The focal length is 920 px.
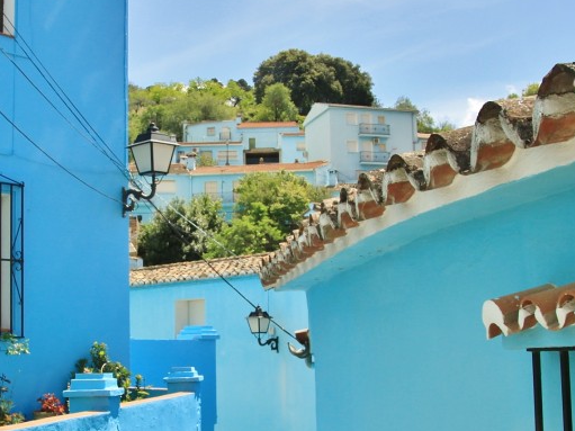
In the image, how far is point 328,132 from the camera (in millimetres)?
62398

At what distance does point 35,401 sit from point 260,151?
64.9 metres

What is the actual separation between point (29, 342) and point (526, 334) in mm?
6140

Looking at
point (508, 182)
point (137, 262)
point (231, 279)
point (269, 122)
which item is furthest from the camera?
point (269, 122)

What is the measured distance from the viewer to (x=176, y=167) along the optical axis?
5948cm

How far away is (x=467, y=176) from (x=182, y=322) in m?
17.1

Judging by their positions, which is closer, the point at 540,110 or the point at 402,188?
the point at 540,110

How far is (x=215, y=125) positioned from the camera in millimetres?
77097

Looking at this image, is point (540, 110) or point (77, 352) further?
point (77, 352)

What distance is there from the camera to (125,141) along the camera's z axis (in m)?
9.95

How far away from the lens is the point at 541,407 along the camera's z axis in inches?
157

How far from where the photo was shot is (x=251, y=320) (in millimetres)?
16036

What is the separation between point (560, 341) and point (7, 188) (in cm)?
653

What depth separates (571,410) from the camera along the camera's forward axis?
12.6ft

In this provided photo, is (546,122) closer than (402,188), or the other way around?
(546,122)

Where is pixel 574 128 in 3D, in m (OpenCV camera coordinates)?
(0.95, -0.29, 3.19)

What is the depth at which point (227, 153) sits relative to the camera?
6974 cm

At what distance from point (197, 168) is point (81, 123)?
2047 inches

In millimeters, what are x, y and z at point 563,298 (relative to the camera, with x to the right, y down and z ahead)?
(993, 305, 3422)

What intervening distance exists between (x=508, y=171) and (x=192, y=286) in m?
16.7

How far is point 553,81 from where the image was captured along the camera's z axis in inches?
120

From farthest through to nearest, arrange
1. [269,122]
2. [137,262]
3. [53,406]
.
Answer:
[269,122] → [137,262] → [53,406]

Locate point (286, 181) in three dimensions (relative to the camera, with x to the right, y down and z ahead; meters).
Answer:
(-0.09, -1.58, 43.39)
